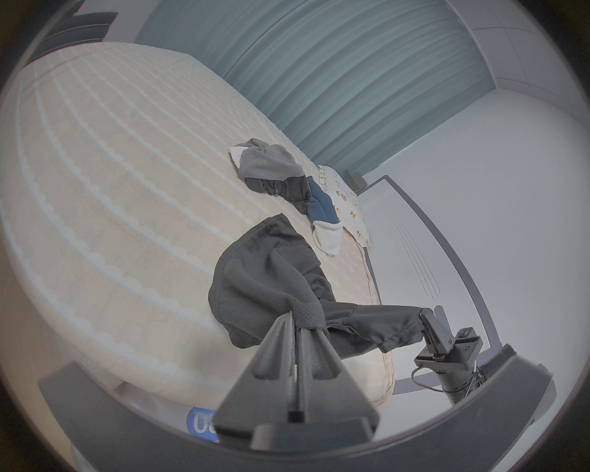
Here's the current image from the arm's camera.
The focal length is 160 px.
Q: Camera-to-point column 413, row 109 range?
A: 41.9 inches, roughly.
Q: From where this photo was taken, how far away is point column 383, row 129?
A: Roughly 49.8 inches from the viewpoint.
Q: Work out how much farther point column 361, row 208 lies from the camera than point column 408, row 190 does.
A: Depth difference is 9.7 inches.
